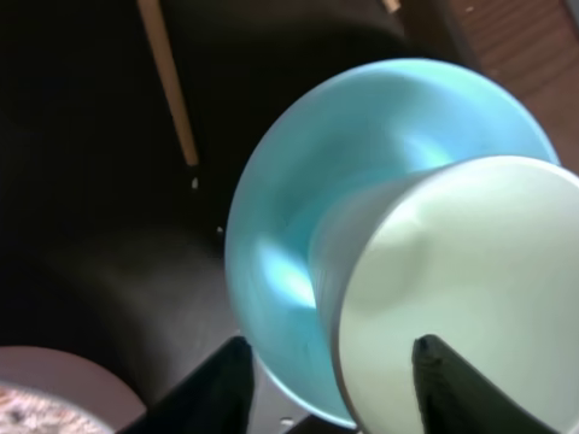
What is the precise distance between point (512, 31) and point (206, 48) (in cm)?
13.7

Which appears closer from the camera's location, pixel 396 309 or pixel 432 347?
pixel 432 347

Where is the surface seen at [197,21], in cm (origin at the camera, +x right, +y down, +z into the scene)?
(-3.4, -7.3, 15.0)

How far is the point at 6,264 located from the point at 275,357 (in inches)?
4.07

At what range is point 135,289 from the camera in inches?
6.15

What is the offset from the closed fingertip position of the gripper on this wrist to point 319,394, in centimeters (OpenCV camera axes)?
(0.0, 2.2, 2.7)

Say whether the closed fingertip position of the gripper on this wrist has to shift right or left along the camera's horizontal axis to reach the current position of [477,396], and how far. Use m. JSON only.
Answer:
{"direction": "right", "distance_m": 0.020}

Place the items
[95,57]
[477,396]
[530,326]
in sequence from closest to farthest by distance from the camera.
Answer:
1. [477,396]
2. [530,326]
3. [95,57]

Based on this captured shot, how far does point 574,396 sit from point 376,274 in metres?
0.077

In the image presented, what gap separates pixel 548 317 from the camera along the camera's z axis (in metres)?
0.103

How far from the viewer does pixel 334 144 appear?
0.462ft

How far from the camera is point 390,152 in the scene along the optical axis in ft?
0.496

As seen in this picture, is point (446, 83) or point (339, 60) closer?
point (446, 83)

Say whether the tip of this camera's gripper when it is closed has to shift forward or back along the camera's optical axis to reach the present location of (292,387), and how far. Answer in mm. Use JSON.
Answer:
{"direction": "forward", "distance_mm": 23}

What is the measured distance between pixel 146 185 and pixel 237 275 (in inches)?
2.41

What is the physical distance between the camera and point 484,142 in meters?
0.137

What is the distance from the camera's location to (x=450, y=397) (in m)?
0.061

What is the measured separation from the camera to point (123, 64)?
14.8cm

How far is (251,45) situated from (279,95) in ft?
0.071

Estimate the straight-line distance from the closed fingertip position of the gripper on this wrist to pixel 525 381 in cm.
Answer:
5.9

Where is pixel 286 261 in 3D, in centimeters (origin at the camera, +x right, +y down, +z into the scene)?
(-0.1, 1.6, 14.0)

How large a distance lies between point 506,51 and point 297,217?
0.127m

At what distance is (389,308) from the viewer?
0.507 ft

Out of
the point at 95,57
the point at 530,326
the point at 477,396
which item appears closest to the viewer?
the point at 477,396

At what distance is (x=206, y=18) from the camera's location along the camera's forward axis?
150mm

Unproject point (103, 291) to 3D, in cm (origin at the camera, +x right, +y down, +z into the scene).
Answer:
(-7.0, 2.8, 15.5)
